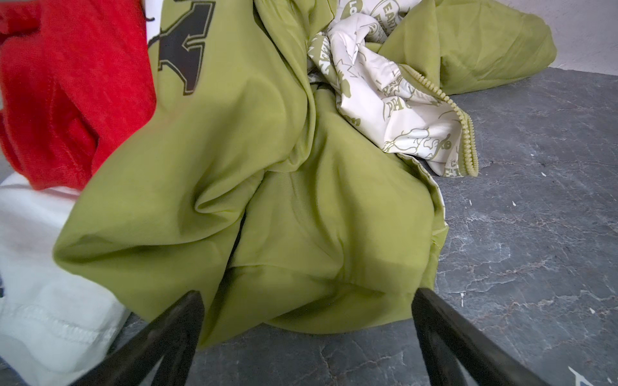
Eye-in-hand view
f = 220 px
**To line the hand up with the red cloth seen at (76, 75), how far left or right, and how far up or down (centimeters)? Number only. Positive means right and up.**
[-12.2, +8.4]

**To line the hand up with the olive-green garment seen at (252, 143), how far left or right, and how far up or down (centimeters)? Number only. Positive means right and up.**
[-2.8, +5.4]

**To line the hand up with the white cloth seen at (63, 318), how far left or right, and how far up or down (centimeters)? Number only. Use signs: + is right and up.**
[-12.6, -2.1]

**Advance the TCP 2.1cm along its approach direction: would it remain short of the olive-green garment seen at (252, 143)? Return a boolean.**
true

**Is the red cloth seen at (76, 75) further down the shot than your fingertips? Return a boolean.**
false

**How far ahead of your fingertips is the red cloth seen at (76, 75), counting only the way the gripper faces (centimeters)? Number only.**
6.6

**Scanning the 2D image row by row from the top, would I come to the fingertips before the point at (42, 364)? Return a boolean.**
true

